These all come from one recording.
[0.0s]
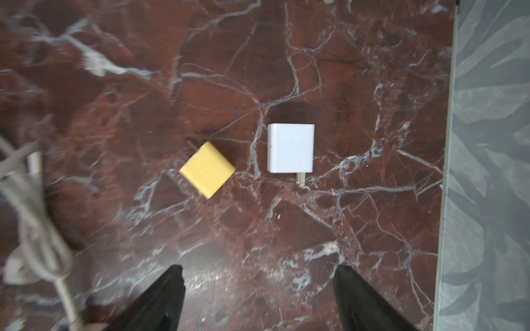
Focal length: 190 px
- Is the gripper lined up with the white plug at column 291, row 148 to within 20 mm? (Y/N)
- N
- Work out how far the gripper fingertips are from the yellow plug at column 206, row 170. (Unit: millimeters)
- About 124 mm
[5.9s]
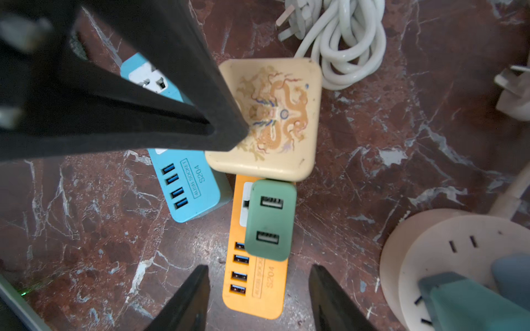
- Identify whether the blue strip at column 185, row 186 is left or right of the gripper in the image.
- Left
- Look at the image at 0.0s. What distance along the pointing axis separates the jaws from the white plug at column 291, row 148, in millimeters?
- About 129 mm
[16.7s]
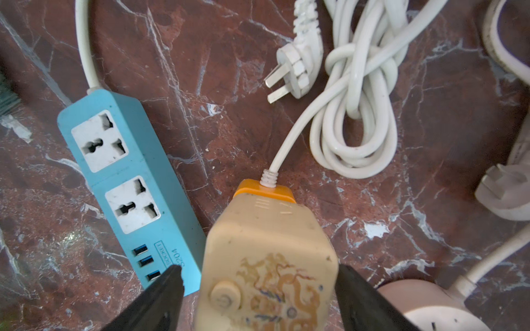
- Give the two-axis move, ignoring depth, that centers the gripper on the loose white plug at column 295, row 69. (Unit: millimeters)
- 23 mm right, then 87 mm up
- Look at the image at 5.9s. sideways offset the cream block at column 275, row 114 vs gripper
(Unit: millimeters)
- 7 mm right
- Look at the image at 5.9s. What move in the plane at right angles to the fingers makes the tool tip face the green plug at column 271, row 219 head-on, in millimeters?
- 6 mm right, then 18 mm up
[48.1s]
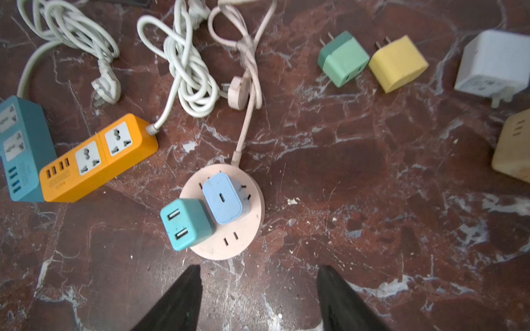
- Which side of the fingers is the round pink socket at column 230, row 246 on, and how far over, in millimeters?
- 34 mm left
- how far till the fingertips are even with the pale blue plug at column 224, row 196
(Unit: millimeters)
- About 80 mm
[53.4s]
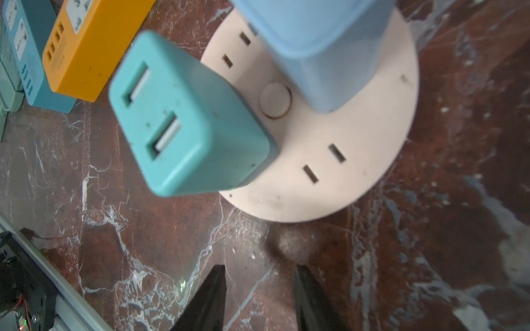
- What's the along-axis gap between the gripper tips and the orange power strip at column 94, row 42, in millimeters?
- About 124 mm
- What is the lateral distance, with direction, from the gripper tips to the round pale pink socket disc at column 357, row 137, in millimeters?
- 39 mm right
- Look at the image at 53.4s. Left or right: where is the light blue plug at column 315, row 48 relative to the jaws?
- Right
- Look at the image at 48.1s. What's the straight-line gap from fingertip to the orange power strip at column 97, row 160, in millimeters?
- About 274 mm
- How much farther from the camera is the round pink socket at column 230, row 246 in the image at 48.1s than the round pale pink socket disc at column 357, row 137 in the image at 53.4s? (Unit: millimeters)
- 131 mm
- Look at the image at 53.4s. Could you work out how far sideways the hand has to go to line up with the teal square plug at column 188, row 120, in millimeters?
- 17 mm left
